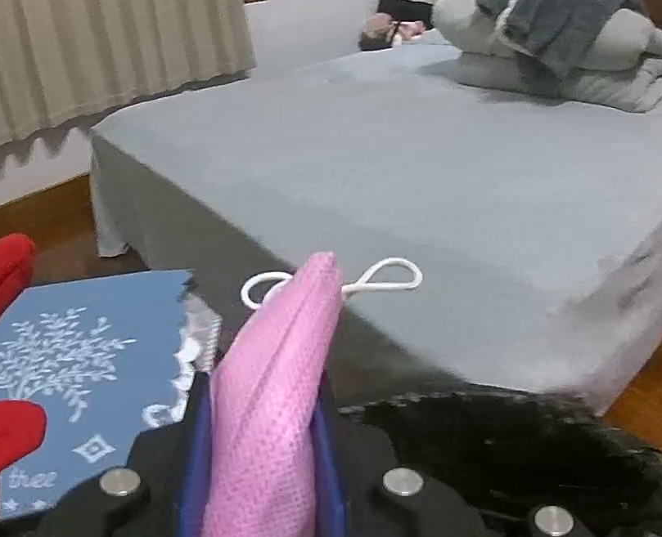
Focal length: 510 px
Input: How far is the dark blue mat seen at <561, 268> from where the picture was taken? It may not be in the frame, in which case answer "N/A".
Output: N/A
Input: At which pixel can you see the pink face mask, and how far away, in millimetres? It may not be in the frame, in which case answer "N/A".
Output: <273, 425>, 98 mm
